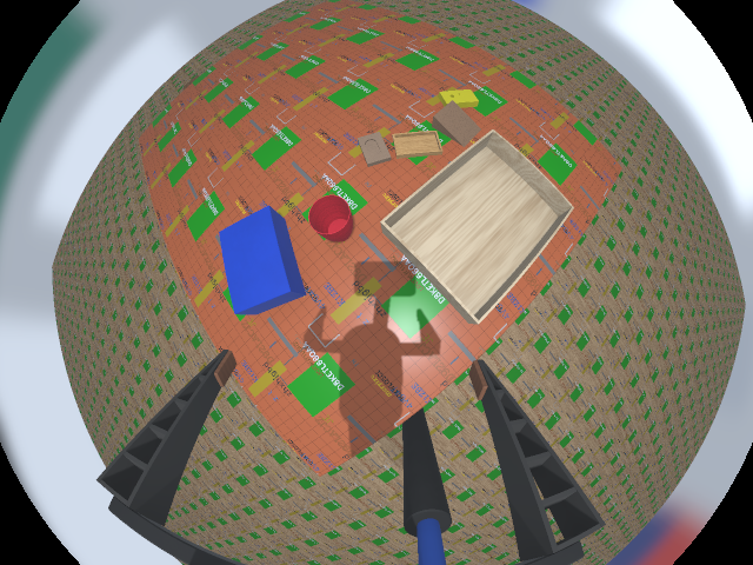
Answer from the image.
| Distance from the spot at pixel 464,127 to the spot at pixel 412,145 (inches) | 4 |
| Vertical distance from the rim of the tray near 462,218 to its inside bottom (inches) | 2 |
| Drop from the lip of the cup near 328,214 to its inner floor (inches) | 3 |
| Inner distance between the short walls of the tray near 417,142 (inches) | 3 |
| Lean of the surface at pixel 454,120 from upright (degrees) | 67 |
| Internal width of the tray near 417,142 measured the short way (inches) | 2 |
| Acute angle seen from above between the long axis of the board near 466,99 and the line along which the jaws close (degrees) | 16 |
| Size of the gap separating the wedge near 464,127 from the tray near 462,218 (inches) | 1 |
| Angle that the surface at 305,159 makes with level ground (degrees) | 0 |
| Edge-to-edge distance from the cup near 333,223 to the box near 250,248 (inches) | 2 |
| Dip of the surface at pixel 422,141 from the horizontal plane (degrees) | 1 |
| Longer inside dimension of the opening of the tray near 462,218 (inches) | 10 |
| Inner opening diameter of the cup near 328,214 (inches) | 2 |
